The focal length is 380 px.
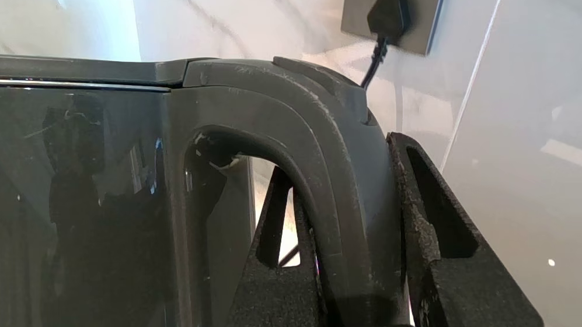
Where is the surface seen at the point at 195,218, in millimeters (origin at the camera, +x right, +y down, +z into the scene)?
(-29, 17, 117)

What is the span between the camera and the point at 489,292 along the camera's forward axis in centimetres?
6.7

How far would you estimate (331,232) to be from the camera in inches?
3.42

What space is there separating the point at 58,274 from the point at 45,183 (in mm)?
29

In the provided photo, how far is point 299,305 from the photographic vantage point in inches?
2.90

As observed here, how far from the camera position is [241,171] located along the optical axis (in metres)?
0.129

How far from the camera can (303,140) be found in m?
0.091

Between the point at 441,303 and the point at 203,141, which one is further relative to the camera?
the point at 203,141

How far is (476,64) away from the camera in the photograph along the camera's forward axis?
0.268 metres

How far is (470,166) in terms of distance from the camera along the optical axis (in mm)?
299

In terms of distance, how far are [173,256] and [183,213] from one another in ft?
0.048

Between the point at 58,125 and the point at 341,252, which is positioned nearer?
the point at 341,252

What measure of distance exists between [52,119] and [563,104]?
11.18 inches

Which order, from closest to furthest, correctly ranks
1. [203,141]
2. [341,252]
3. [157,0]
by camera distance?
[341,252], [203,141], [157,0]

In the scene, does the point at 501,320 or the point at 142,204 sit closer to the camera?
the point at 501,320

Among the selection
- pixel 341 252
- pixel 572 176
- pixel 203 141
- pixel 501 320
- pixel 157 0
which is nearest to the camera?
pixel 501 320

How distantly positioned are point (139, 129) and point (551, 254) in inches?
12.24

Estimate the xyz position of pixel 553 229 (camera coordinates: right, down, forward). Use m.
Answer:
(0.203, 0.052, 0.271)

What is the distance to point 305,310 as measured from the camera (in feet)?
0.238

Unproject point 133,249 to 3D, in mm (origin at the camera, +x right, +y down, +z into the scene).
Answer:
(-48, 26, 119)

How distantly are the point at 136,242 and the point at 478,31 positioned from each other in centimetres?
25.9

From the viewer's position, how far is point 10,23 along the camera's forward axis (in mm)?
472

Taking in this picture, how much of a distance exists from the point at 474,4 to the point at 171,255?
258mm
